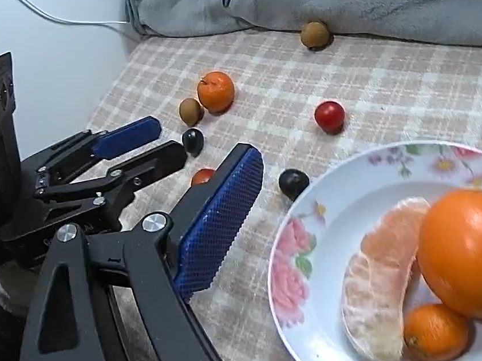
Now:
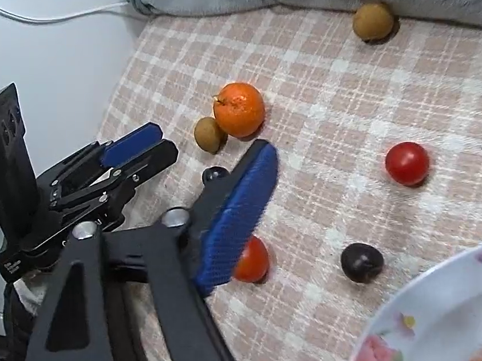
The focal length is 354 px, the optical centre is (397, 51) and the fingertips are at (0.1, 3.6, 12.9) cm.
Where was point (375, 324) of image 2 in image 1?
[296, 207]
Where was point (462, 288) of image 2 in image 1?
[360, 185]
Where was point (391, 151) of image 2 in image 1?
[319, 107]
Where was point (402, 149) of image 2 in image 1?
[326, 104]
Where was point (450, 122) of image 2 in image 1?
[361, 94]
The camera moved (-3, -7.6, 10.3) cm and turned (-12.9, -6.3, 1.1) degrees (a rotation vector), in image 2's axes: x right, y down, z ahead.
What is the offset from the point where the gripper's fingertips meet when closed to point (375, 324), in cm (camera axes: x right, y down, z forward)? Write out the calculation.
Match in image 1: (296, 207)
Lens distortion: too large to triangulate
Depth by eye ~ 13.1 cm
Right of the camera ~ -1.0 cm
Down from the camera ~ 13.0 cm
From the fingertips = (right, down, depth) - fingertips = (-1.0, 13.0, 13.1) - (0.1, 3.6, 12.9) = (-1.1, 9.4, 0.2) cm
If I closed now, would that point be between the fingertips? no
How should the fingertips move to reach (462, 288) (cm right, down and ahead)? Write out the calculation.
Match in image 1: (360, 185)
Lens distortion: too large to triangulate
Depth by eye ~ 14.0 cm
Right of the camera ~ 3.1 cm
Down from the camera ~ 11.4 cm
From the fingertips = (right, down, depth) - fingertips = (3.1, 11.4, 14.0) - (0.1, 3.6, 12.9) = (3.0, 7.8, 1.1) cm
If I closed now, would that point be between the fingertips? no
